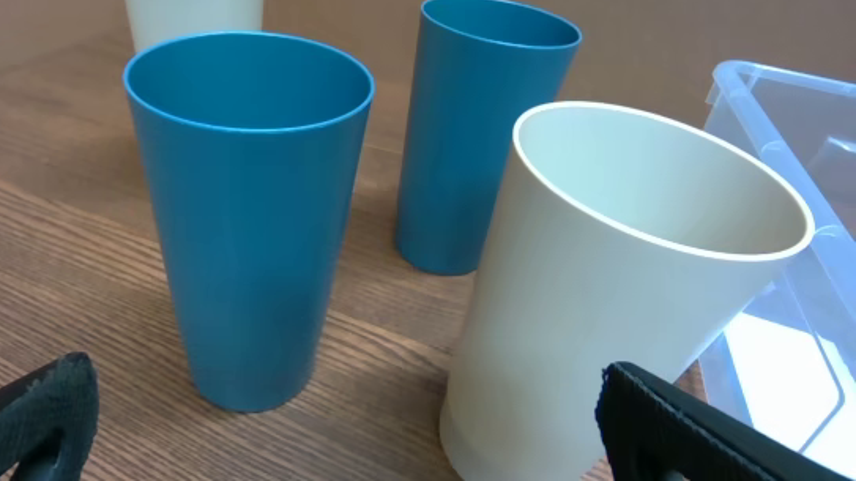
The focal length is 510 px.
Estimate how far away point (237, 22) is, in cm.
32.8
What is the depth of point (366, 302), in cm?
32.7
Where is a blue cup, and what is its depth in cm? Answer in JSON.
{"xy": [251, 100], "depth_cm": 23.6}
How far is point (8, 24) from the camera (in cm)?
52.2
